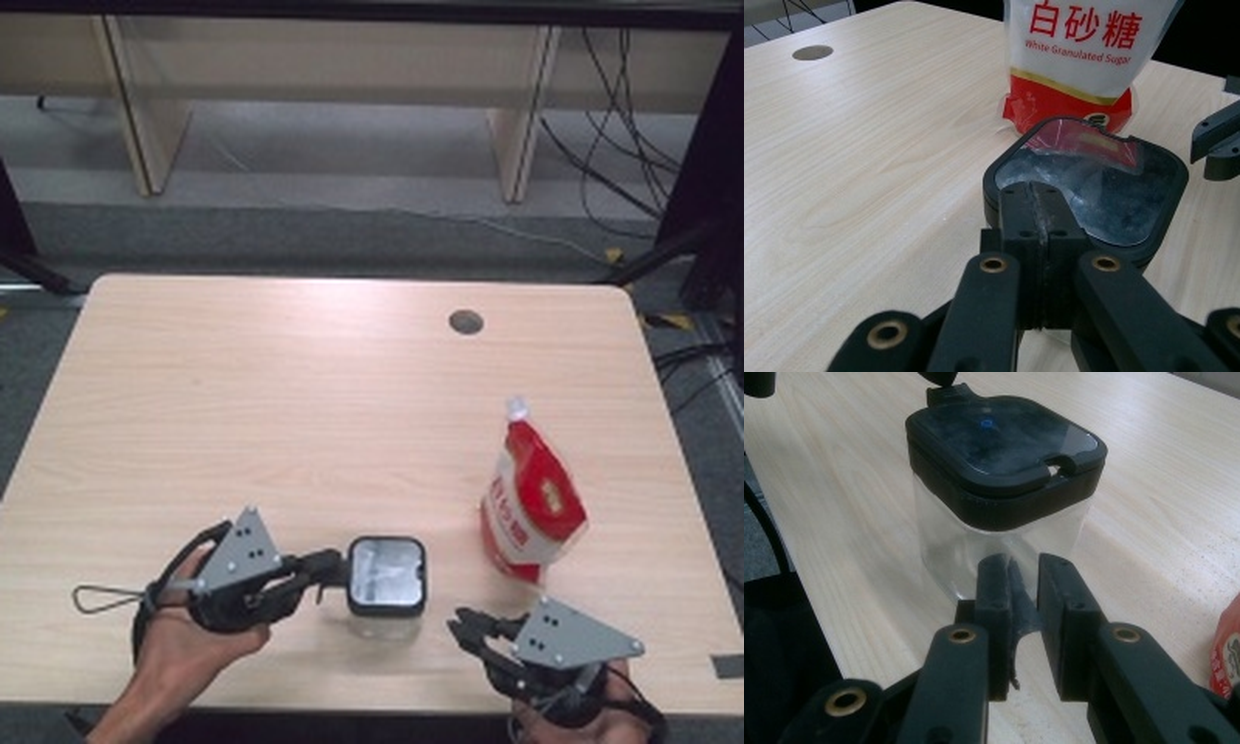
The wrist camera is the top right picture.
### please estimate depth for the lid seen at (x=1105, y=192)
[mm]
Approx. 123 mm

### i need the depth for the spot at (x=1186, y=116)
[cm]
Approx. 34.2 cm

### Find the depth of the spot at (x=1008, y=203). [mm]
Approx. 100 mm

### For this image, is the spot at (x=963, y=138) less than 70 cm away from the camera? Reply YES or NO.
YES

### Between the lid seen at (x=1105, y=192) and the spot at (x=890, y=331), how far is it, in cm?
Approx. 9.0 cm

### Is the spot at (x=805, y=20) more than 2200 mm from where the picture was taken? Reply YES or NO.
NO

